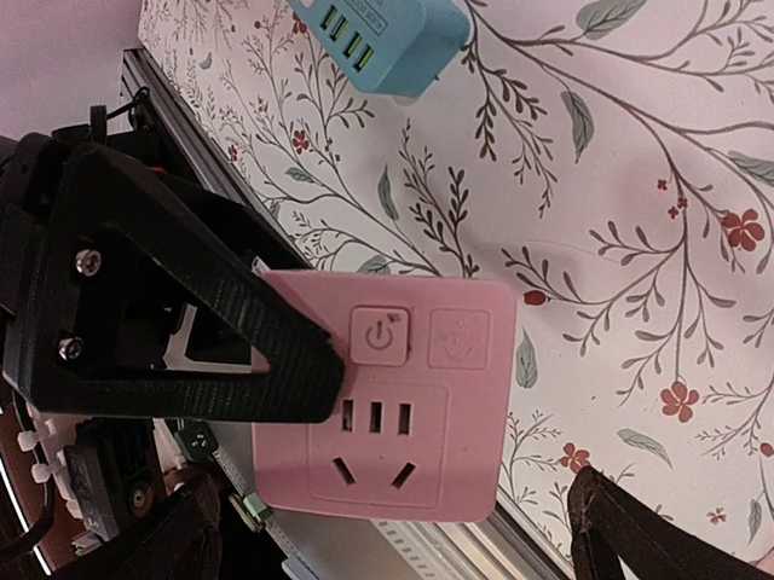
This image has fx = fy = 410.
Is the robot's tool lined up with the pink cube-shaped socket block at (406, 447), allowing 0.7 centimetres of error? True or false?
false
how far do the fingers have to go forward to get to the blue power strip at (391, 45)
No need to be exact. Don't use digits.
eleven centimetres
